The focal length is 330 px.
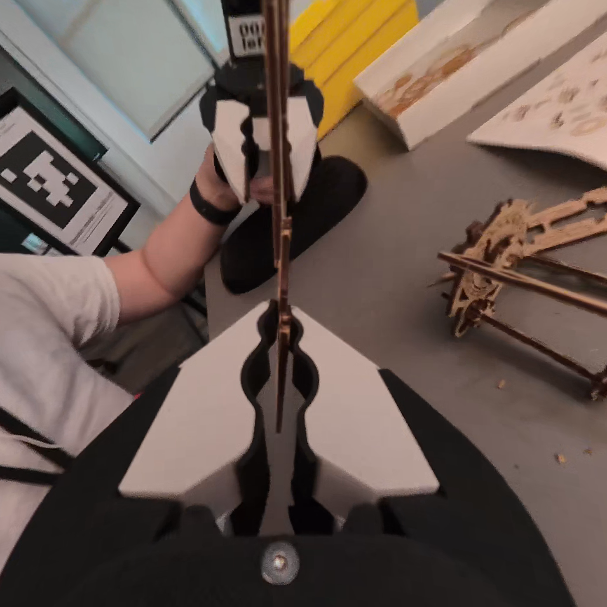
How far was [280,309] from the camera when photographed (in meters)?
0.124

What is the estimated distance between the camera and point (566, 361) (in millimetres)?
136

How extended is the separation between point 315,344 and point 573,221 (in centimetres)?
17.1

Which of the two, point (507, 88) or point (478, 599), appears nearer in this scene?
point (478, 599)

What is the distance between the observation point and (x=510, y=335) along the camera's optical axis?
6.01 inches

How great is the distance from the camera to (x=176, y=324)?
88.83 inches

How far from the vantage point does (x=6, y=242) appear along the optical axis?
121.4 centimetres

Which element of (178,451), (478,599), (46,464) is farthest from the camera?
(46,464)

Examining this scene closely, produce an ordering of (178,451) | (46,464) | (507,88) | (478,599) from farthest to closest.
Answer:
(507,88) > (46,464) > (178,451) > (478,599)

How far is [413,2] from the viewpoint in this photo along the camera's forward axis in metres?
0.438

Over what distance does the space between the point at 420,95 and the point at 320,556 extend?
0.437 meters

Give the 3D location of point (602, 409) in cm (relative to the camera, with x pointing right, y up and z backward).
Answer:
(11.4, -4.2, -13.1)

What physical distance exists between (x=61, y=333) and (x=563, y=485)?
1.507 ft

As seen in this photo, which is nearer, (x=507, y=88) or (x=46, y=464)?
(x=46, y=464)

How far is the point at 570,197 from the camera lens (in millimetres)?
199

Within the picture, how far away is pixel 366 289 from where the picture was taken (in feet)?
0.808

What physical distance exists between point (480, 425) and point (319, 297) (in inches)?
5.96

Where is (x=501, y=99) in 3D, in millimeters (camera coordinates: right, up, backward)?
(159, 162, -297)

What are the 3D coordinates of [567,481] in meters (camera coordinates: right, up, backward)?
(0.097, -0.067, -0.122)

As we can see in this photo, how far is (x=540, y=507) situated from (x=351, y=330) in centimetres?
13.4

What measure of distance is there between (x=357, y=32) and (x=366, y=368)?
47.7 cm

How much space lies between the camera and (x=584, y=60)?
0.856 feet
